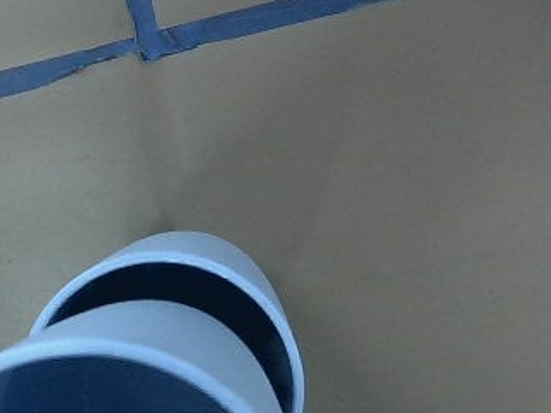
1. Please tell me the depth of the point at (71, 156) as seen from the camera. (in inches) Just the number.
12.3
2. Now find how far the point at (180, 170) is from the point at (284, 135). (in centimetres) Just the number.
4.3
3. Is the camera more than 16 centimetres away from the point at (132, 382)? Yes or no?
yes
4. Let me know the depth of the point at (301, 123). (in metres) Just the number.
0.313
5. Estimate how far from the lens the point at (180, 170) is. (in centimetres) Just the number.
31.3
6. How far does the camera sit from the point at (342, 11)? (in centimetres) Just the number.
30.8
